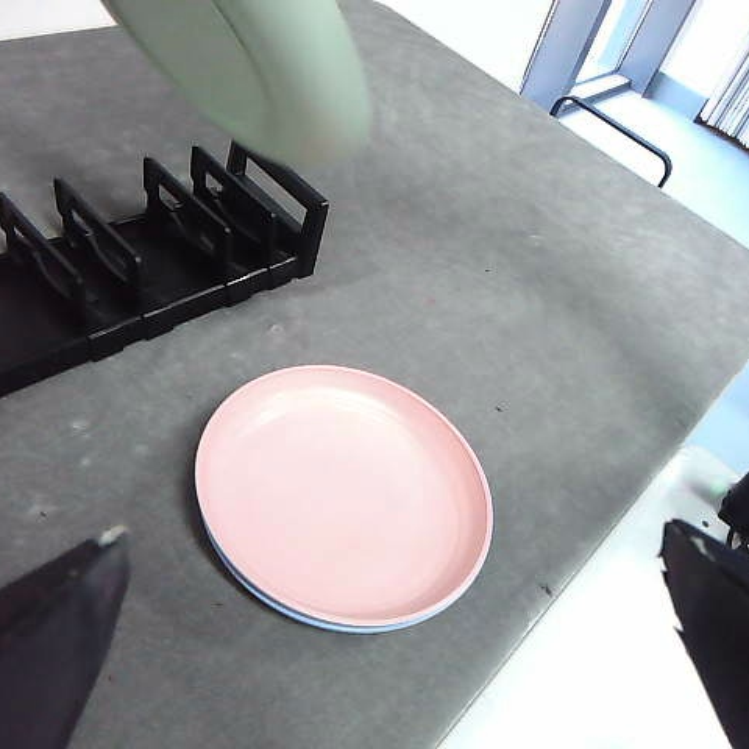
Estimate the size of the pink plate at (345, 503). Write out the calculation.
Real span ≈ 19.9 cm
Edges: (202, 440), (484, 553)
Span in pixels = √((484 - 202)² + (553 - 440)²) = 304 px
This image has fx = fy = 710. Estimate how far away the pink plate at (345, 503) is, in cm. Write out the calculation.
Depth = focal length · real span / span in pixels = 710 · 19.9 / 304 = 46.5 cm
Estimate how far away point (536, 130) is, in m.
0.98
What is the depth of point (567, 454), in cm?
58.8
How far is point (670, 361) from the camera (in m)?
0.71
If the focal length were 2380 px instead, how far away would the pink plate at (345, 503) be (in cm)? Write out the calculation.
Depth = focal length · real span / span in pixels = 2380 · 19.9 / 304 = 155.8 cm
